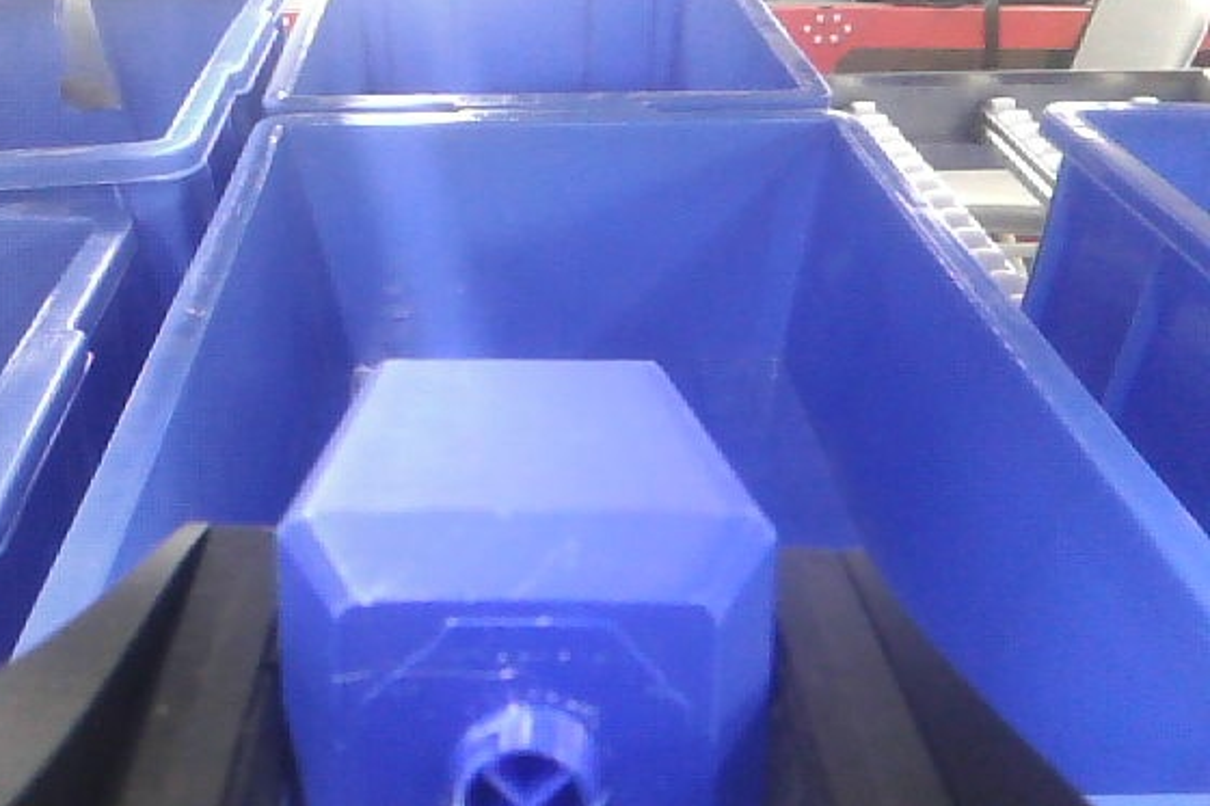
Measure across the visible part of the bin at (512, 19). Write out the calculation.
True span ≈ 34.0 cm
Edges: (298, 22), (771, 16)
Apparent span = √((771 - 298)² + (22 - 16)²) = 473 px
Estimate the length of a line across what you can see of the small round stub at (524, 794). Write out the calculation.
True span ≈ 1.2 cm
Edges: (454, 794), (603, 794)
Apparent span = 603 - 454 = 149 px
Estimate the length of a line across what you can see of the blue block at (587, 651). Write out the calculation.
True span ≈ 3.9 cm
Edges: (286, 651), (770, 651)
Apparent span = 770 - 286 = 484 px
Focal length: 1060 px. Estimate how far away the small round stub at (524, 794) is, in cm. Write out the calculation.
Depth = focal length · true span / apparent span = 1060 · 1.2 / 149 = 8.5 cm
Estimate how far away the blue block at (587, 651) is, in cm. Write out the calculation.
Depth = focal length · true span / apparent span = 1060 · 3.9 / 484 = 8.5 cm
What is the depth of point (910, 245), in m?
0.511
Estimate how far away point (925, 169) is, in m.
0.955
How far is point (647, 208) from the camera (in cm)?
64.5
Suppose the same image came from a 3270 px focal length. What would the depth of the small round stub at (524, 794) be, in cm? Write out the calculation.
Depth = focal length · true span / apparent span = 3270 · 1.2 / 149 = 26.3 cm
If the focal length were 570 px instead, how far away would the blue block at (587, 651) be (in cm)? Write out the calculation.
Depth = focal length · true span / apparent span = 570 · 3.9 / 484 = 4.6 cm
